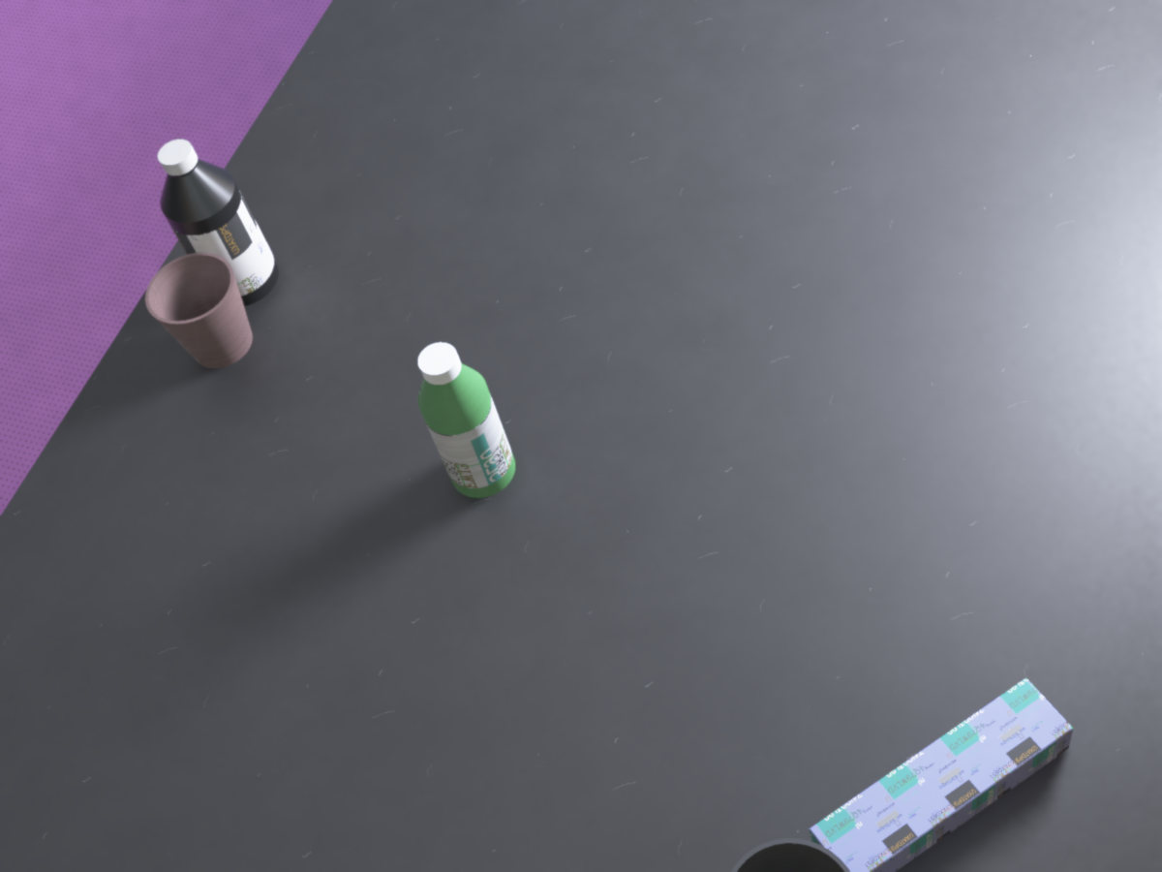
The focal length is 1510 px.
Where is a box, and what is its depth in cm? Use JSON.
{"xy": [946, 783], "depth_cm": 101.0}
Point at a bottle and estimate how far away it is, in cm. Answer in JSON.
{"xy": [215, 219], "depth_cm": 132.5}
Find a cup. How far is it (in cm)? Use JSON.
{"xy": [196, 296], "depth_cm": 137.9}
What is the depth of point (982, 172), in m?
1.353
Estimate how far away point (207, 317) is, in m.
1.307
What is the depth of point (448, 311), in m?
1.368
